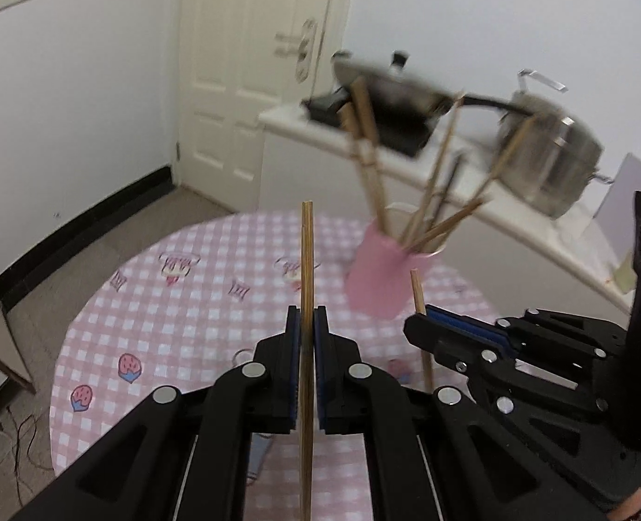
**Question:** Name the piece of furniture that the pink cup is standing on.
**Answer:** The round table

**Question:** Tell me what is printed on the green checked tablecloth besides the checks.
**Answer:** The checked tablecloth is pink and white, not green, and it has cartoon characters and strawberries printed on it.

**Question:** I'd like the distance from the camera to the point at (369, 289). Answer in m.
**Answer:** 0.305 metres

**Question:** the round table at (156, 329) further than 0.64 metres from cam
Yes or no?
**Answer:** no

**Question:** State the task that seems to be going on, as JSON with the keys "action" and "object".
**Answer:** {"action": "pick up or put away", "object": "chopstick"}

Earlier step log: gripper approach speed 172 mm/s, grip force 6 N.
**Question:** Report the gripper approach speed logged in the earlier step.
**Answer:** The logged gripper approach speed was 172 mm/s.

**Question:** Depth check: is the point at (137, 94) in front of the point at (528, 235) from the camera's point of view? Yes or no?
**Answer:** no

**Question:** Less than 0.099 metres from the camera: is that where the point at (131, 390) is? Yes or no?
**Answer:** no

